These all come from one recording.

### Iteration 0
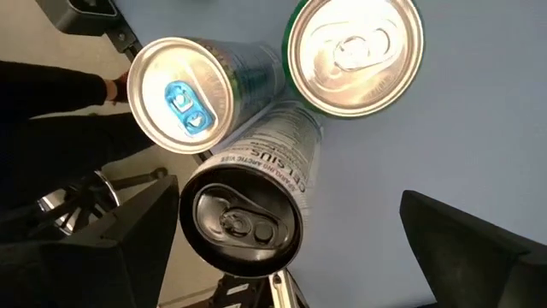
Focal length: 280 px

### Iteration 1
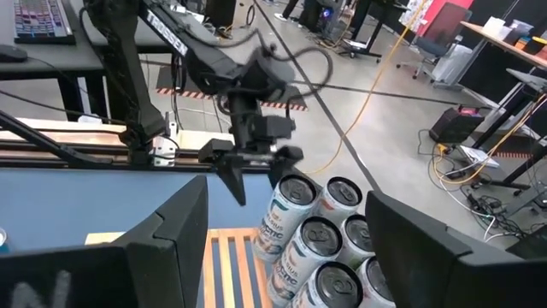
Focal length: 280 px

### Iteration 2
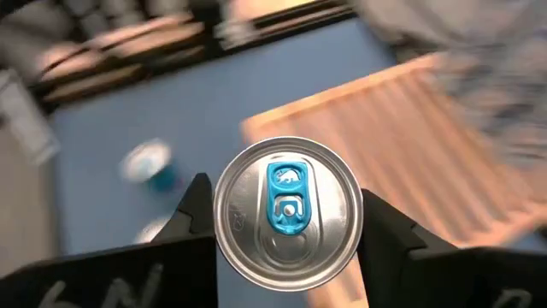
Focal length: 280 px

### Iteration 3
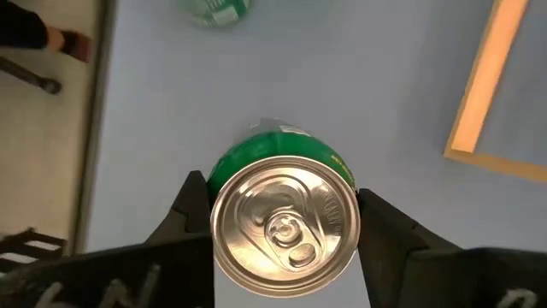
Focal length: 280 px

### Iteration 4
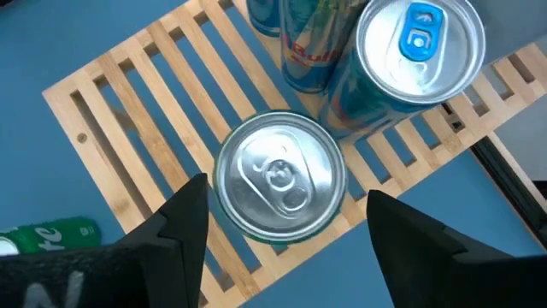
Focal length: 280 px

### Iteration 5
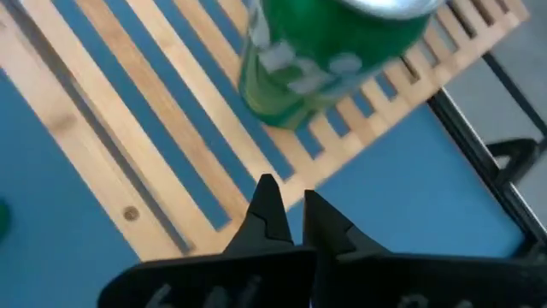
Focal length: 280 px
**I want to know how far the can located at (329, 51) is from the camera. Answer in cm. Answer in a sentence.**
The camera is 10.4cm from the can located at (329, 51).

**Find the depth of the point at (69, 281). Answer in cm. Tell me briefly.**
Roughly 27.7cm.

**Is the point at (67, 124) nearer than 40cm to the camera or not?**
yes

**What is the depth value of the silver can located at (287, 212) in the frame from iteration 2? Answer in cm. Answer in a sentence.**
It's about 9.2cm away.

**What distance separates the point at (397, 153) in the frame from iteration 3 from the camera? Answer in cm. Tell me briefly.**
About 24.5cm.

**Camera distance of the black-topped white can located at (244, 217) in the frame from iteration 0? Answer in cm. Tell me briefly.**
About 9.6cm.

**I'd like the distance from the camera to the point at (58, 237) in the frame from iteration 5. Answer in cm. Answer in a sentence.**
I'd say 28.3cm.

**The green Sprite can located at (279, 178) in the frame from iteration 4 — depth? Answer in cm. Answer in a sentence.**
The depth is 9.8cm.

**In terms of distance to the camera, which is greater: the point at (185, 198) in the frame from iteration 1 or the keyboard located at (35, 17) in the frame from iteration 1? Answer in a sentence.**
That's the keyboard located at (35, 17) in the frame from iteration 1.

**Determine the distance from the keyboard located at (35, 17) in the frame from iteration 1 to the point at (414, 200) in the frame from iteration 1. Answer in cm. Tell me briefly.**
Roughly 249.3cm in a straight line.

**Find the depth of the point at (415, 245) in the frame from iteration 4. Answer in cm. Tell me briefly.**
About 7.6cm.

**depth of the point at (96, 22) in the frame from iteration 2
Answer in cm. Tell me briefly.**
61.7cm, roughly.

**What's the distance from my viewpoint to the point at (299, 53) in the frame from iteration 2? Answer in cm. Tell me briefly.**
Somewhere near 62.8cm.

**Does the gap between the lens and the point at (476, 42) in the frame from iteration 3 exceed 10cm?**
yes

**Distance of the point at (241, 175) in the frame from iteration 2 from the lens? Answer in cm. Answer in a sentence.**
It's roughly 9.8cm from the lens.

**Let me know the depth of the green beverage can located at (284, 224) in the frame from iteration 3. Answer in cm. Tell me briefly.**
Depth: 9.4cm.

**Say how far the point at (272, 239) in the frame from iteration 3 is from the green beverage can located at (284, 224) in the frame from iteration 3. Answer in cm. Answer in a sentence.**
It's about 0.7cm.

